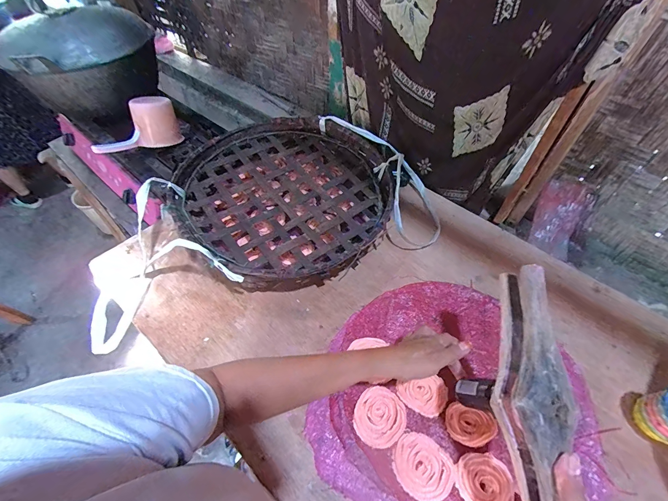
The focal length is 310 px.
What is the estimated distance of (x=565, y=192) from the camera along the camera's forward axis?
0.686 m

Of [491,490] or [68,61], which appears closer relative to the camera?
[491,490]

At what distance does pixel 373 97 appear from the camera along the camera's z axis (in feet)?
2.306

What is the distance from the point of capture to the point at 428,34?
549 mm

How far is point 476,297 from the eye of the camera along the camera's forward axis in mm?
574

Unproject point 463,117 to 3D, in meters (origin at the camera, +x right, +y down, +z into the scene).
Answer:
(0.249, -0.255, 0.600)

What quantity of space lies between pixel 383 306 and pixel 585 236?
0.511 meters

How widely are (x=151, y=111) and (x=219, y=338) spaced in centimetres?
75.8

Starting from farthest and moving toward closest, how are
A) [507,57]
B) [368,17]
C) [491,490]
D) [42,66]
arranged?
[42,66] → [368,17] → [507,57] → [491,490]

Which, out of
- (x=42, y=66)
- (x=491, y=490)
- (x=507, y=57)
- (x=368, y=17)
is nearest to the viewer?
(x=491, y=490)

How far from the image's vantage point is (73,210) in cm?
193.7

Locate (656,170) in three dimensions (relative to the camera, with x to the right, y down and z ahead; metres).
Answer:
(0.592, -0.147, 0.574)

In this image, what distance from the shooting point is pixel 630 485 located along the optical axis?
417 mm

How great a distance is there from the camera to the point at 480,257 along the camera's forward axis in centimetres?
62.9

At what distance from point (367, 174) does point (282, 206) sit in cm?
20.3

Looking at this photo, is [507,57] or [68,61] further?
[68,61]

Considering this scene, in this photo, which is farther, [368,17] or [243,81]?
[243,81]

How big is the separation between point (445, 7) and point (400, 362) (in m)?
0.561

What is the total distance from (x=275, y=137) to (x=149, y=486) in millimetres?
709

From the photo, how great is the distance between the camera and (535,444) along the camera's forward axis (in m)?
0.303

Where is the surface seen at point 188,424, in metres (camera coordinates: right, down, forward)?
(-0.135, 0.163, 0.291)

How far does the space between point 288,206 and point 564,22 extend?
52.3 cm

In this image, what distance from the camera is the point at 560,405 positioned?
30.7cm
